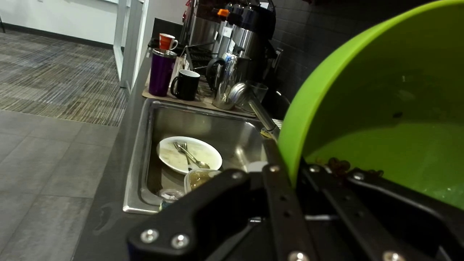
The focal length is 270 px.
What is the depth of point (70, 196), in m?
1.547
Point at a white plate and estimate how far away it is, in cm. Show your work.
Position in the image: (212, 154)
Endpoints: (158, 155), (220, 155)
Apparent span = 220 - 158 = 62 px
Actual span: about 21.1 cm
Distance from the camera = focal length * actual span / apparent span = 270 * 21.1 / 62 = 91.9 cm
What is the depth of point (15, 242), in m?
1.208
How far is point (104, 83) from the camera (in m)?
3.423
